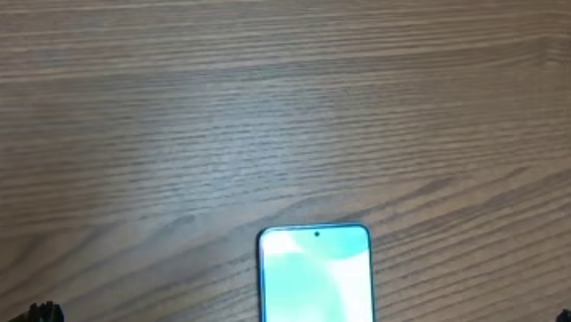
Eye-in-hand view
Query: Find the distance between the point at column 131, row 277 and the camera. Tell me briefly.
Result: The point at column 131, row 277 sits about 315 millimetres away.
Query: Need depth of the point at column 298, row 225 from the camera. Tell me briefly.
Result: Around 343 millimetres.
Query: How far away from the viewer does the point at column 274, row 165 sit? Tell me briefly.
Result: Around 344 millimetres.
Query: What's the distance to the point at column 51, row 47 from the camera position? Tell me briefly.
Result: Roughly 318 millimetres.
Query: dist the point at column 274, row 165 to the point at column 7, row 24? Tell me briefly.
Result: Looks like 181 millimetres.
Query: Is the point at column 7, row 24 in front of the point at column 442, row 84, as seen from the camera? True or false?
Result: true
